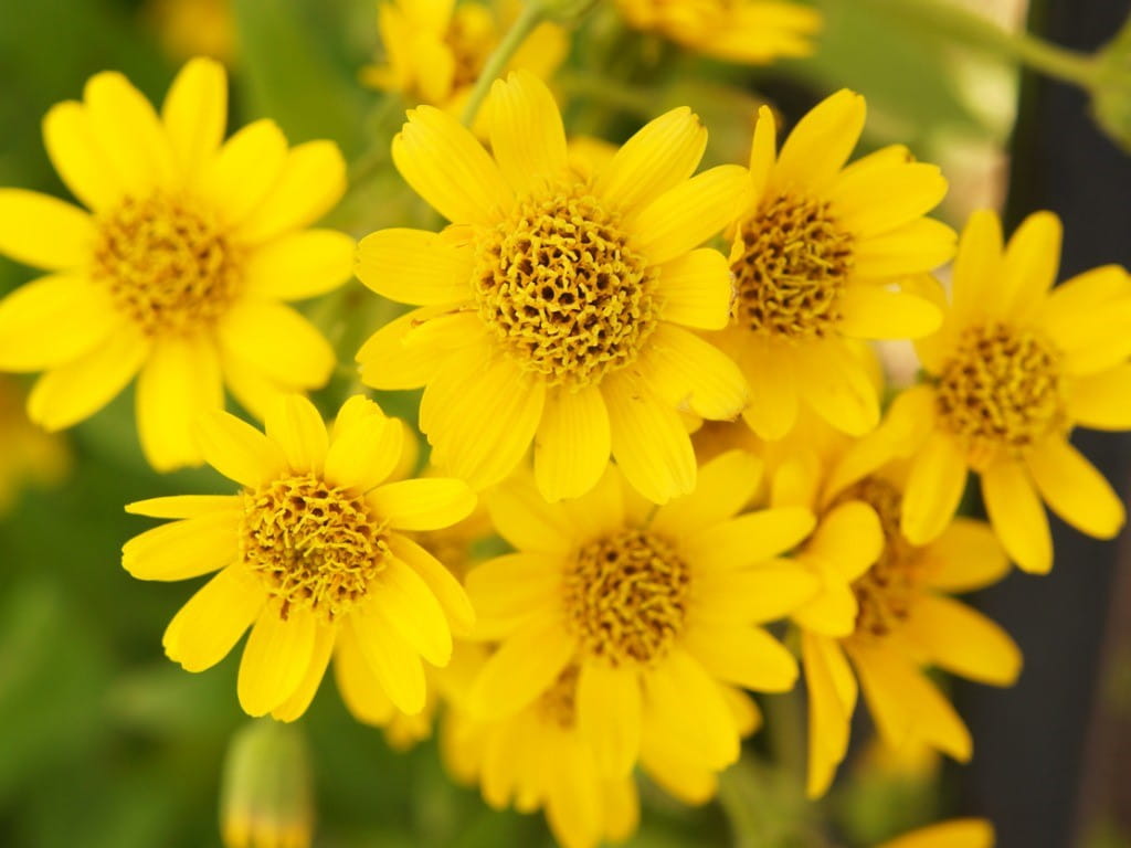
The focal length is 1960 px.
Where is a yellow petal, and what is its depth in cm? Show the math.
Position in the image: (177, 399)
Opposite edges: (160, 470), (190, 336)
Size in the image = √((190 - 160)² + (470 - 336)²) = 137 px
Actual size ≈ 1.7 cm
Depth = focal length · actual size / size in the image = 1960 · 1.7 / 137 = 24.3 cm
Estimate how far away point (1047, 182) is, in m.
0.26
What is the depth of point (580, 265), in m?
0.21
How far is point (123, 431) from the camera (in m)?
0.30
